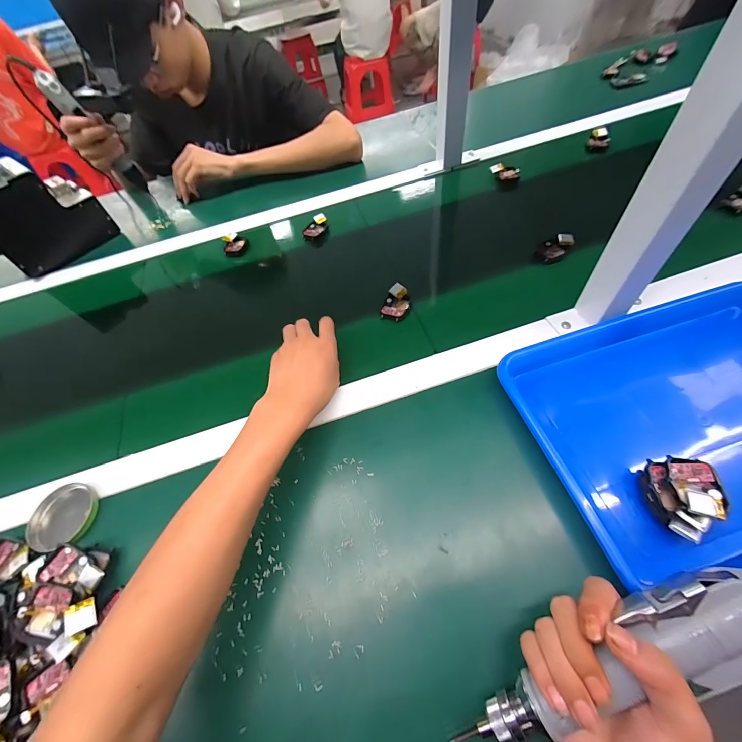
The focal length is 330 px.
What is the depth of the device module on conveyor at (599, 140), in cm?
65.3
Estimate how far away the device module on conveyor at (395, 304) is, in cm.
46.8
